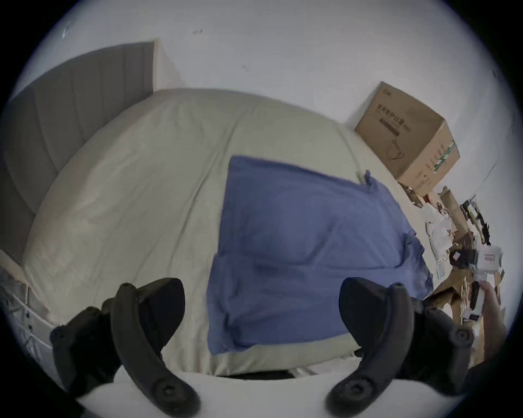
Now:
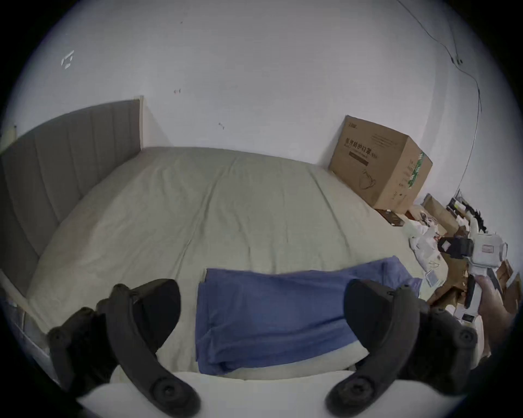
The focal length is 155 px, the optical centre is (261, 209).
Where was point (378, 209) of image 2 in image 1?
[402, 183]
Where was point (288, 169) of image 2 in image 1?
[315, 121]
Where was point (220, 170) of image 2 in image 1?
[242, 111]
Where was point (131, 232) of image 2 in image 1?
[135, 171]
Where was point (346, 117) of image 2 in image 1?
[381, 83]
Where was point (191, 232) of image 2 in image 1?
[207, 170]
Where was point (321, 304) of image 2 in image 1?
[347, 270]
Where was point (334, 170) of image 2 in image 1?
[362, 133]
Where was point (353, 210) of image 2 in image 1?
[379, 177]
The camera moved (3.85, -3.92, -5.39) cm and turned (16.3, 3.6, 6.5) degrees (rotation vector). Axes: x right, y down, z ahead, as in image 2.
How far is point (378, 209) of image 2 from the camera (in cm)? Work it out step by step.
Same point in image 1: (402, 183)
Lens distortion: too large to triangulate
Estimated depth ≈ 80.2 cm
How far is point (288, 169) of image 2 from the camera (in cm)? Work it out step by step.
Same point in image 1: (315, 121)
Lens distortion: too large to triangulate
Estimated depth ≈ 93.5 cm
